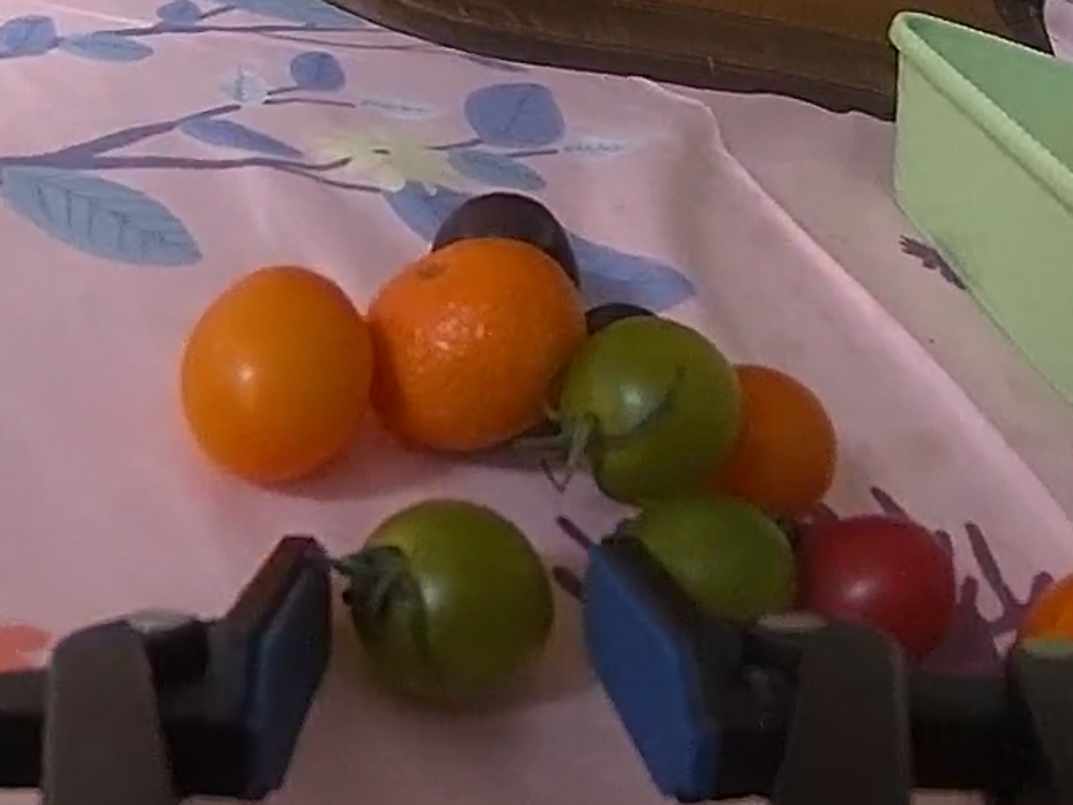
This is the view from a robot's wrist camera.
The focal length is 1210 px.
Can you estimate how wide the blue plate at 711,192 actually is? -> can't see any blue plate
